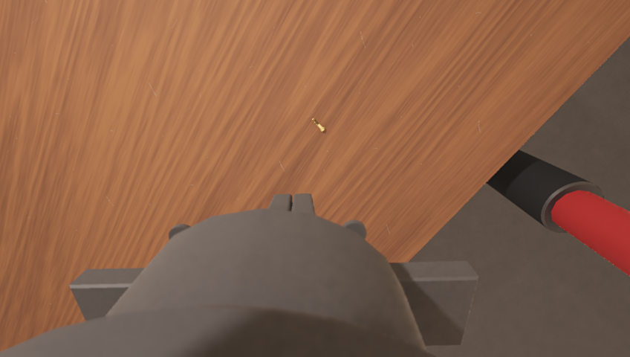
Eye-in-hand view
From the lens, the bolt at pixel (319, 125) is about 39.4 centimetres away.
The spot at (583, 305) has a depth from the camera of 165.2 centimetres.
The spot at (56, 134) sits 41.1 centimetres from the camera.
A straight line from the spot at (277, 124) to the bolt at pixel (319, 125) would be 6.0 centimetres long.
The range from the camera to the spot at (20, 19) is 35.2 centimetres.
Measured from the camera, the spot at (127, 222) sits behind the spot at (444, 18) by 12.5 centimetres.
